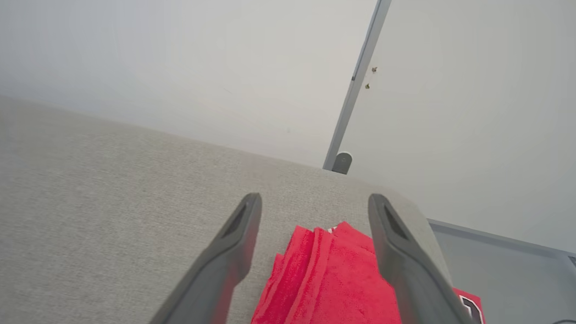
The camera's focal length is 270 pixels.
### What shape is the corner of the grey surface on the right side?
The corner of the grey surface is rounded.

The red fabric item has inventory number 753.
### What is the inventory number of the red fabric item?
The red fabric item's inventory number is 753.

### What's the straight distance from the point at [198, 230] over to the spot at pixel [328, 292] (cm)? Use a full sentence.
A string stretched from the point at [198, 230] to the spot at pixel [328, 292] would measure 15.8 centimeters.

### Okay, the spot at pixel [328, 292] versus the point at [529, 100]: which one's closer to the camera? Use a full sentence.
Of the two, the spot at pixel [328, 292] and the point at [529, 100], the one nearest the camera is the spot at pixel [328, 292].

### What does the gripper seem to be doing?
It seems to be reaching toward a piece of cloth, perhaps to pick it up.

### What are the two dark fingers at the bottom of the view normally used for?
Gripping and holding objects

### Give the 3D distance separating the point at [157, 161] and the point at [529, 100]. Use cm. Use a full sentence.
A straight line from the point at [157, 161] to the point at [529, 100] would be 80.1 centimeters long.

